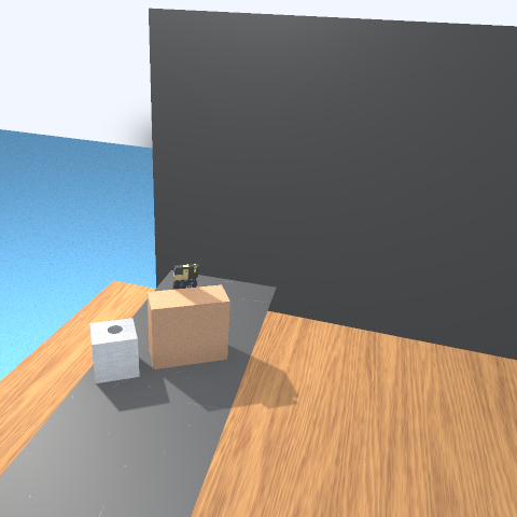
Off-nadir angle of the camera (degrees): 64 deg
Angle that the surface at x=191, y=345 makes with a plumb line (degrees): 0 deg
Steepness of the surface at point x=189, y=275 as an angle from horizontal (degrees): 69 deg
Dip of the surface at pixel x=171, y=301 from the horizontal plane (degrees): 0 deg
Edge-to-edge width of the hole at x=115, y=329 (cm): 2.4 cm
